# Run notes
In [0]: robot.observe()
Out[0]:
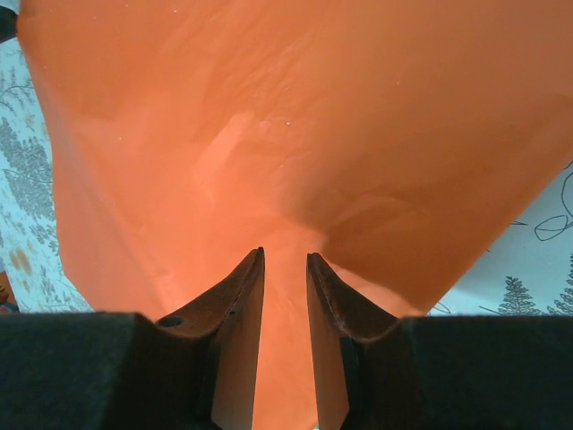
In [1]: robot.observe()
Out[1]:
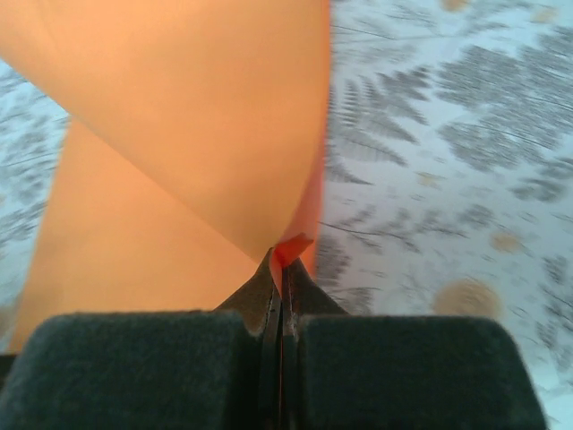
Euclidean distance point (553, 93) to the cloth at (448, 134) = 77 millimetres
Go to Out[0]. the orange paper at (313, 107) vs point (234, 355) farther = the orange paper at (313, 107)
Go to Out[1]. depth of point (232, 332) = 39 millimetres
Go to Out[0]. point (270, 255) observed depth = 171 millimetres
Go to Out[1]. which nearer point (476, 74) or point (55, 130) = point (476, 74)
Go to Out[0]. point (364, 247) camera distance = 140 millimetres
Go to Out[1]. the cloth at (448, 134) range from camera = 264 millimetres
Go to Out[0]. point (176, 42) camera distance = 163 millimetres
